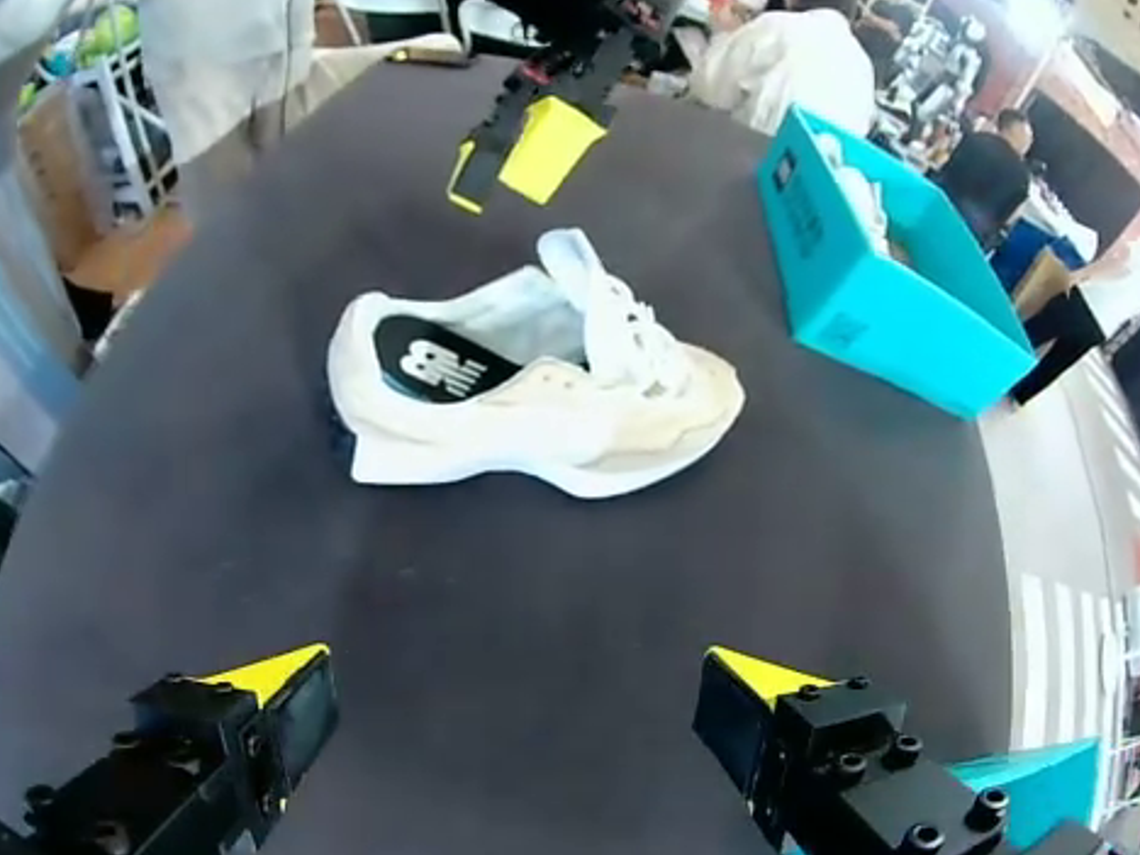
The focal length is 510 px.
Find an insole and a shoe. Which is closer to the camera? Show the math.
Insole: pixel (432, 364), depth ≈ 29.6 cm
Shoe: pixel (546, 376), depth ≈ 26.2 cm
Depths: 26.2 < 29.6
Answer: shoe
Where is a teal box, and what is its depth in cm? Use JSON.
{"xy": [931, 327], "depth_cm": 37.4}
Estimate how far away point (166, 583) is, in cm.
28.5
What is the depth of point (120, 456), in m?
0.32
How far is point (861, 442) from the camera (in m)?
0.42
